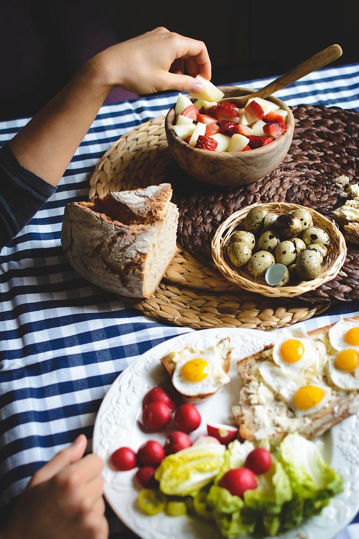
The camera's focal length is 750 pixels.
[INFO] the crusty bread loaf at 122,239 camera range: 90.8 cm.
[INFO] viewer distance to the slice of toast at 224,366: 84.6 cm.
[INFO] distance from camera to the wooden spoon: 105.9 cm.
